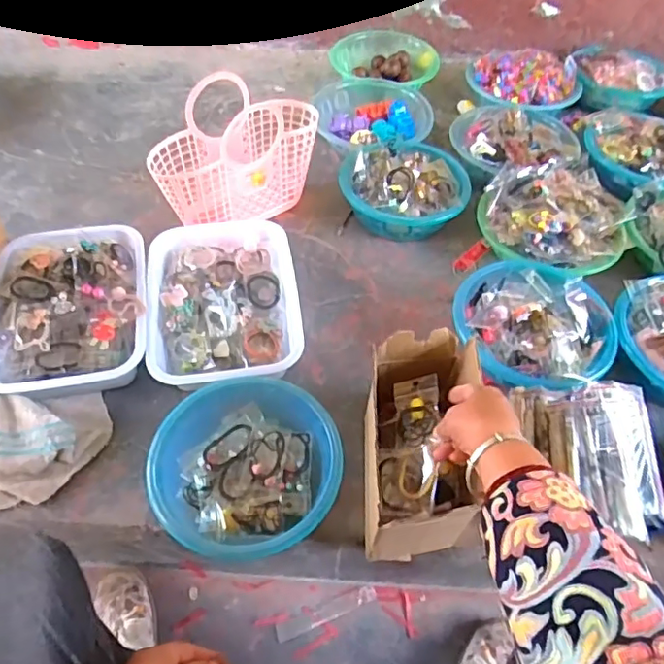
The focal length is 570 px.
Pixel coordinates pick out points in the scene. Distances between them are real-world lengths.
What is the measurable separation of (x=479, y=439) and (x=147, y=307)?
1.696 feet

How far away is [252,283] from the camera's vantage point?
34.34 inches

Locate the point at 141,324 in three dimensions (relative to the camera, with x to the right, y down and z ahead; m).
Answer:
(-0.264, -0.010, 0.793)

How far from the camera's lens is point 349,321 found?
2.932ft

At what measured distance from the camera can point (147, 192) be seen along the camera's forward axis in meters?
1.066

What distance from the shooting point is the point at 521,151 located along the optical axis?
1086mm

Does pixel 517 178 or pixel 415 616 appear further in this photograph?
pixel 517 178

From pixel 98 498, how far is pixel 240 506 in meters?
0.191

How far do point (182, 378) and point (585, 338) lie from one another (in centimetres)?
56.3

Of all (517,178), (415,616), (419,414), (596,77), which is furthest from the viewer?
(596,77)

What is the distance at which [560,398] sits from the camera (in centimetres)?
72.0

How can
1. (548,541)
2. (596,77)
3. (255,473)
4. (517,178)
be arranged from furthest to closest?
(596,77) > (517,178) > (255,473) > (548,541)

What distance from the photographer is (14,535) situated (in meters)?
0.429

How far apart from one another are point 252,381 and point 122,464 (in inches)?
8.07

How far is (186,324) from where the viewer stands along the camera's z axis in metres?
0.820

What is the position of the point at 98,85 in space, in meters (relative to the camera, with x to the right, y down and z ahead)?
(-0.523, -0.551, 1.283)

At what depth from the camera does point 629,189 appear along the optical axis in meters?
1.073

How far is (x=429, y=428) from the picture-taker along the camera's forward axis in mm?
602

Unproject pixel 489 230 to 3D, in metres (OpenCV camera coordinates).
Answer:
(0.261, -0.168, 0.948)

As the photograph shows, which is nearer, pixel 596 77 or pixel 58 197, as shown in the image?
pixel 58 197

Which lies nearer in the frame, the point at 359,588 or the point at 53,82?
the point at 359,588

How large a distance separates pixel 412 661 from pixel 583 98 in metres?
1.194

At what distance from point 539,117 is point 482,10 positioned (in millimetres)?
400
